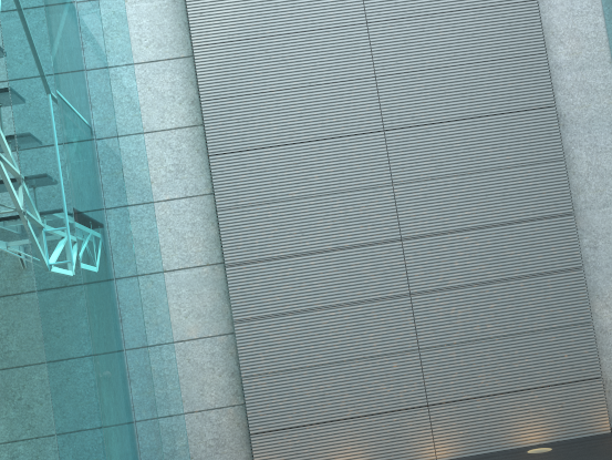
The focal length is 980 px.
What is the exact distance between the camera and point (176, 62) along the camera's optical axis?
225 inches

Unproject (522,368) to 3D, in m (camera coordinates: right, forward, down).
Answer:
(1.21, 5.42, 0.77)

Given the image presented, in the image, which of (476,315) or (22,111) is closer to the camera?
(22,111)

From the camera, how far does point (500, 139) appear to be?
218 inches

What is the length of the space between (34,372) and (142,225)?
1308 millimetres

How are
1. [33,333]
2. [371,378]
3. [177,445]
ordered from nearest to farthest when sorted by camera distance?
[33,333]
[177,445]
[371,378]

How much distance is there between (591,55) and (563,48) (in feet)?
0.56

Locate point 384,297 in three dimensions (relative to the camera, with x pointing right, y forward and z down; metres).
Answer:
(0.44, 5.44, 0.38)

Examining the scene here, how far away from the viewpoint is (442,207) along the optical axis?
5.50 metres

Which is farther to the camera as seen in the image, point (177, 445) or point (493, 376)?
point (493, 376)

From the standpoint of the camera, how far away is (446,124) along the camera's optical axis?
553 centimetres

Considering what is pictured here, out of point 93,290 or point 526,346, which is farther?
point 526,346

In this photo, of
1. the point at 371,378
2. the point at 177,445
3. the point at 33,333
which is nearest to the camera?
the point at 33,333

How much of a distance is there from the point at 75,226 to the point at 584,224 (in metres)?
3.19

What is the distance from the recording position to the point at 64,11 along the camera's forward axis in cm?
378

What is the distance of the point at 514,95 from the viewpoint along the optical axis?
557 cm

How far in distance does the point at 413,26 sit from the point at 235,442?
2564mm

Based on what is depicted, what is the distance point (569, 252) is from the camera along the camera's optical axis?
5.50 meters

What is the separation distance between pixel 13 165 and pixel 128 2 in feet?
7.71

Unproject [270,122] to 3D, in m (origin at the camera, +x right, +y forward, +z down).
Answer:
(-0.20, 5.50, -0.60)

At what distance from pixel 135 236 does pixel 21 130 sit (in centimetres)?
104

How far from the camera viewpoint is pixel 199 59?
553cm

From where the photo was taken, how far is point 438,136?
18.2ft
